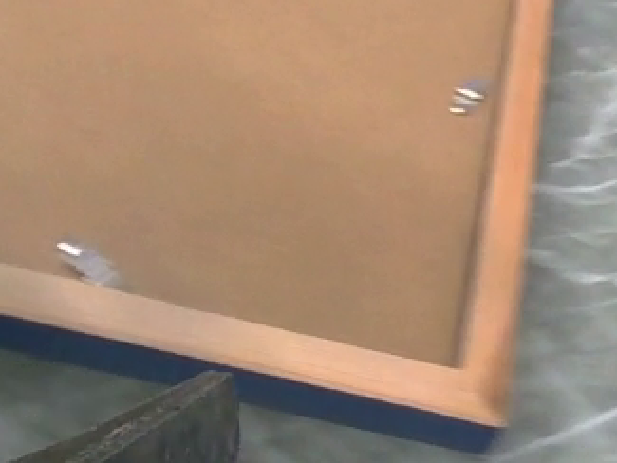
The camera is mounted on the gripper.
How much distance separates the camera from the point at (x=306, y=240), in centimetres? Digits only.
33.4
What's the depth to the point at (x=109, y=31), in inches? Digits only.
14.8
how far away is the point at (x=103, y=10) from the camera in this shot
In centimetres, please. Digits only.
38.1
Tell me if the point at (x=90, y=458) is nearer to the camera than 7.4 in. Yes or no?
Yes
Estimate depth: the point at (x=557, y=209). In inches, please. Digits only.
14.2
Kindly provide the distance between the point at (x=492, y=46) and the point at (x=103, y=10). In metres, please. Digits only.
0.168
